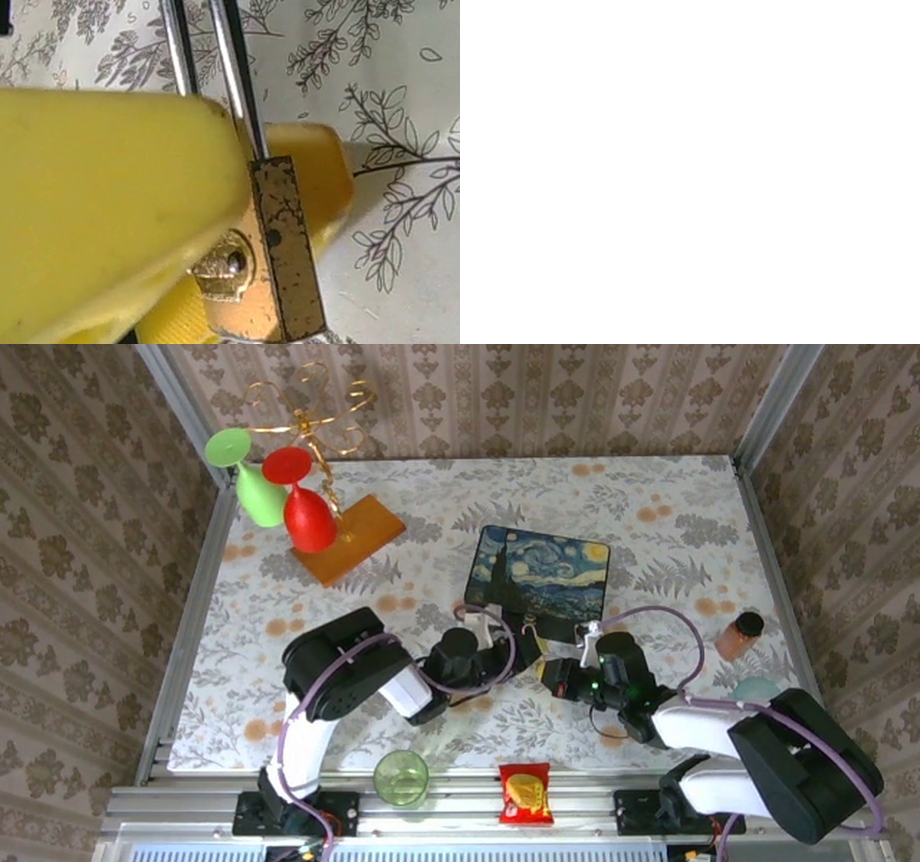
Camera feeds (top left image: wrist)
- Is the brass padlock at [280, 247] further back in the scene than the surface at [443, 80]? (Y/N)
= N
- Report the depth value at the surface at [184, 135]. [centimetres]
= 6.8
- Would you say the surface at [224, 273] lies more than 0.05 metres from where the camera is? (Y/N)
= Y
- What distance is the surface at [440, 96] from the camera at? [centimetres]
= 11.5
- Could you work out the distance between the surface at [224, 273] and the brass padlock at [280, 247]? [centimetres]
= 1.3
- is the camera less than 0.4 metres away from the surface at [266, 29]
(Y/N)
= Y
